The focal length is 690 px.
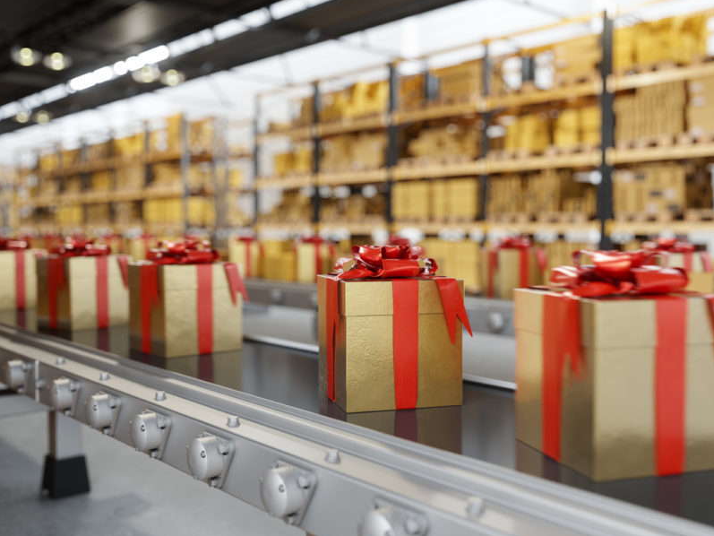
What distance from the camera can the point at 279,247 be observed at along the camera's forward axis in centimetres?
619

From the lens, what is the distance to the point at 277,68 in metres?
15.9

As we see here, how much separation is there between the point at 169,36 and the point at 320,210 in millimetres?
4883

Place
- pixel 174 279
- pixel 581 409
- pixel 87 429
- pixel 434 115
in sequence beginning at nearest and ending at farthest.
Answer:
pixel 581 409
pixel 174 279
pixel 87 429
pixel 434 115

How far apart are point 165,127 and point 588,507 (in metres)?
11.3

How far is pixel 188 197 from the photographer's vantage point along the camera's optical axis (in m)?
10.6

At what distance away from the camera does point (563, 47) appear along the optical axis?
569 centimetres

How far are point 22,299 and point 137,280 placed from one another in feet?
3.97

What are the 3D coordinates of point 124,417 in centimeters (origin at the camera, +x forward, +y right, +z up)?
(136, -45, -29)

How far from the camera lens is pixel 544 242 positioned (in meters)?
5.79

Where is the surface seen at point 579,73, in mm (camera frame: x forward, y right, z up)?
(5538, 1798, 1570)

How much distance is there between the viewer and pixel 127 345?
180 centimetres

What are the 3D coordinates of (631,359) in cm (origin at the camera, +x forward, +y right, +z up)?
(77, 31, -10)

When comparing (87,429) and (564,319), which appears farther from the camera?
(87,429)

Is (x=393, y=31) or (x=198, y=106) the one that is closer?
(x=393, y=31)

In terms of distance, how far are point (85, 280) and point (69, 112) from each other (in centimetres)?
1640

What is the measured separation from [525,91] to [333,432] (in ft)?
17.5

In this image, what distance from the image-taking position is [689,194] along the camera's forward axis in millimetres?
5219

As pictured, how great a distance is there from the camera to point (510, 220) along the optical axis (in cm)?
590

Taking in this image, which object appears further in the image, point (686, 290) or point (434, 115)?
point (434, 115)

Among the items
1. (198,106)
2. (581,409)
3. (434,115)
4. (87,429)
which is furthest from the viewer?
(198,106)

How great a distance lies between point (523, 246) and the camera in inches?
128

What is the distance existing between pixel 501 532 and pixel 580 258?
442 mm
